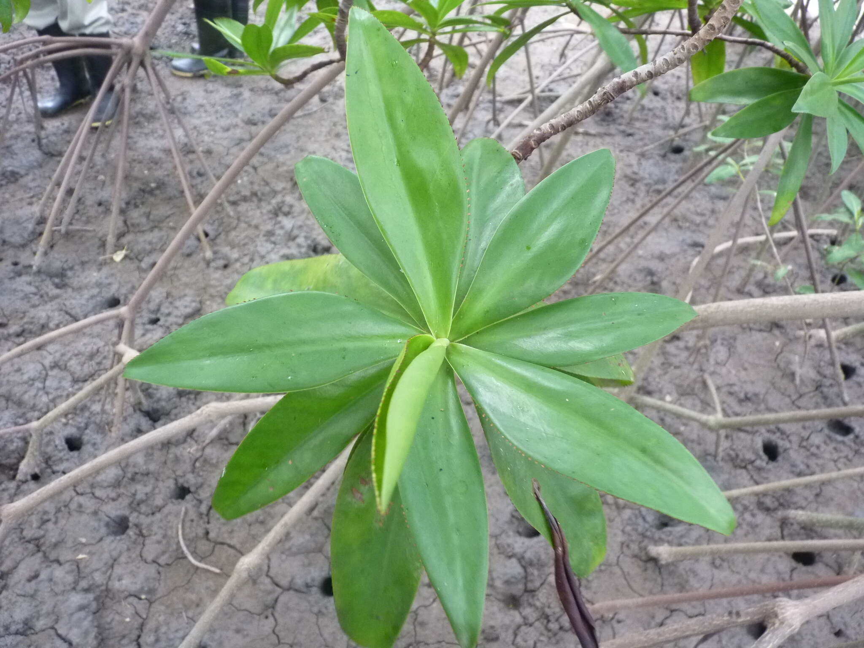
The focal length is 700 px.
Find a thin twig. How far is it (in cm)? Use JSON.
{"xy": [187, 551], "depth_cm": 81.5}
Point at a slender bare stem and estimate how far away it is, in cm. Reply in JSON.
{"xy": [713, 594], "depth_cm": 67.1}
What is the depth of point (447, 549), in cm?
39.2
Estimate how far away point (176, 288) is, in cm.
106.2
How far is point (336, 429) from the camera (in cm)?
45.4
